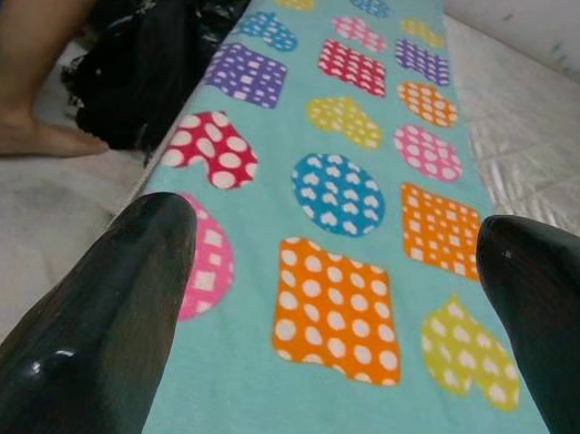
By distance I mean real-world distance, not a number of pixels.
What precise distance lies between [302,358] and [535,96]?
1.034 m

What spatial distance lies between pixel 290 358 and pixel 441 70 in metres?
0.792

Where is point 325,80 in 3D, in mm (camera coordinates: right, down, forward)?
(60, -229, 745)

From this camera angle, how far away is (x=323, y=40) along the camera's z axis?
83.3 cm

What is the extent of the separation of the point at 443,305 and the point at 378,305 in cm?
8.9

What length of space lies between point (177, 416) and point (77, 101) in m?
0.887

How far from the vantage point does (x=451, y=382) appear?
45.2cm

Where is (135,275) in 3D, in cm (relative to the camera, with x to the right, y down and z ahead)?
(-2.4, 0.9, 7.1)

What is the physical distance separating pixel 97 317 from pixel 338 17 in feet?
3.198

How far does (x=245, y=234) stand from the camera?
0.475m

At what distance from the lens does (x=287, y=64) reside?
2.393 ft

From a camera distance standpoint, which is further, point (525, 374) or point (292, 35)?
point (292, 35)

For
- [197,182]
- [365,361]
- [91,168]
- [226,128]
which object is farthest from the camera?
[91,168]

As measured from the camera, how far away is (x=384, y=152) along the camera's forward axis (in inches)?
26.48

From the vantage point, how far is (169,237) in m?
0.086

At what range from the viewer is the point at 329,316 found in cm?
44.9

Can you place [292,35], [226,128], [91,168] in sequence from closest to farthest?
[226,128] < [292,35] < [91,168]

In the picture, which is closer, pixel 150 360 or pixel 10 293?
pixel 150 360

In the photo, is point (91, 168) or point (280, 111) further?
point (91, 168)

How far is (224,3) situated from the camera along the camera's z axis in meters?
0.889

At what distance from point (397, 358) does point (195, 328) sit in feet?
0.651

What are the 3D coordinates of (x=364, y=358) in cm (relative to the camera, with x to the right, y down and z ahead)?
(7.1, 13.4, 43.3)

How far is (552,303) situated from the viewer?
73mm
